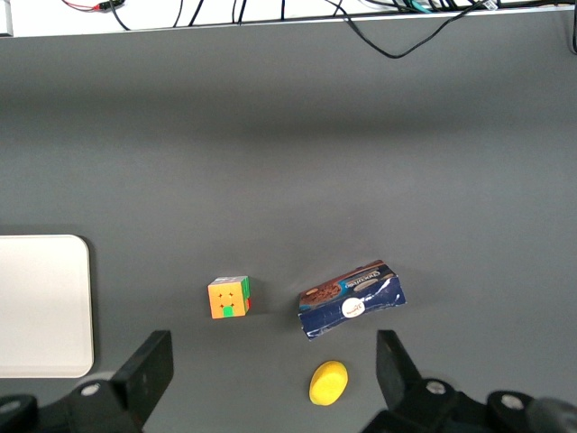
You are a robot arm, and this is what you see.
Pixel (x=382, y=115) has a depth from the camera of 61.1 cm.
The direct distance between pixel (x=169, y=110) and pixel (x=382, y=115) works out to 36.8 cm.
The depth of pixel (x=212, y=331) is 64.0 cm.
Seen from the camera, pixel (x=159, y=284) lies at a depth of 63.8 cm.
Looking through the camera, pixel (x=422, y=236) is about 62.0 cm away.
In camera coordinates, pixel (x=105, y=303) has a depth of 64.7 cm.
Pixel (x=159, y=284) lies at a distance from pixel (x=212, y=331) of about 12.6 cm.
Looking through the camera, pixel (x=106, y=144) is about 62.7 cm away.
